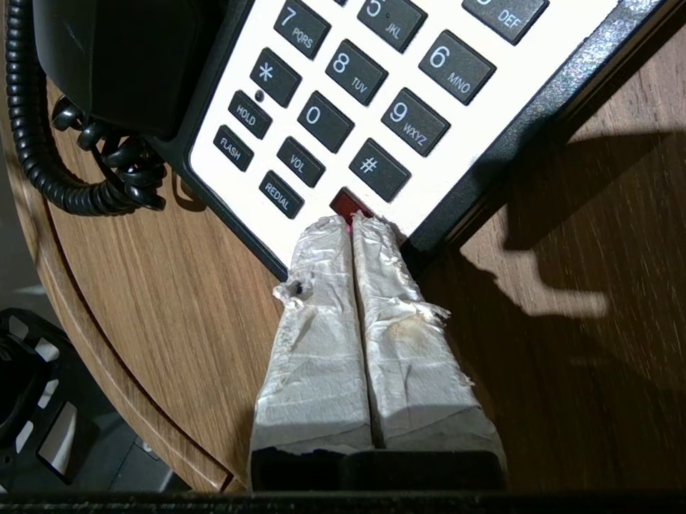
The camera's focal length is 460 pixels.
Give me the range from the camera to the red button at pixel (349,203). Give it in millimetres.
It's roughly 125 millimetres from the lens.
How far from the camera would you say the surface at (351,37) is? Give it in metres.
The surface at (351,37) sits about 0.111 metres away.
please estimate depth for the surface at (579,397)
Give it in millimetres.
I'd say 145 millimetres.
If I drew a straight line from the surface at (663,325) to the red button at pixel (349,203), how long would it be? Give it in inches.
Roughly 3.7 inches in a straight line.
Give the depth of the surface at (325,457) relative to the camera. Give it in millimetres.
I'd estimate 68 millimetres.
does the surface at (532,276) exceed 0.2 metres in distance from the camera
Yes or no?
no
